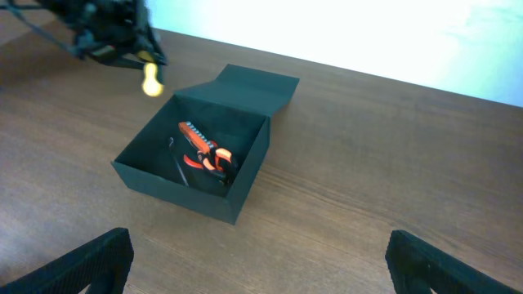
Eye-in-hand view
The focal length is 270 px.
What direction, left or right, puts the gripper in line with the pliers at pixel (216,162)?
A) right B) left
B
